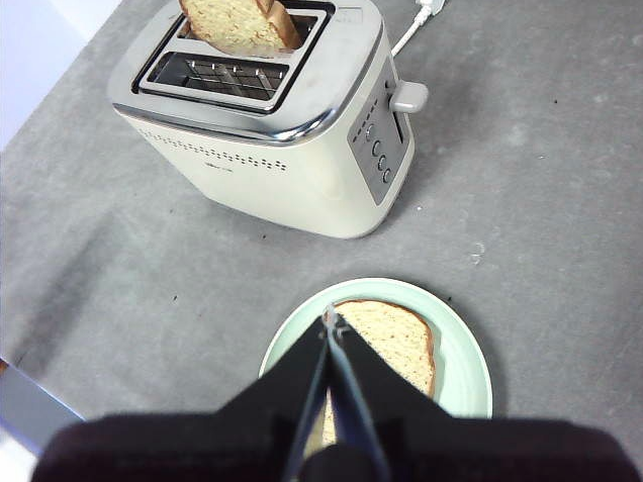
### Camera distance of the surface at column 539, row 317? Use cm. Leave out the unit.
38.7

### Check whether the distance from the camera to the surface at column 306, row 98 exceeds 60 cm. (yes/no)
No

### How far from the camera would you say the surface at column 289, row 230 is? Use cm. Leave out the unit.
51.4

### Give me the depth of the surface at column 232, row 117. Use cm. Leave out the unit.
35.2

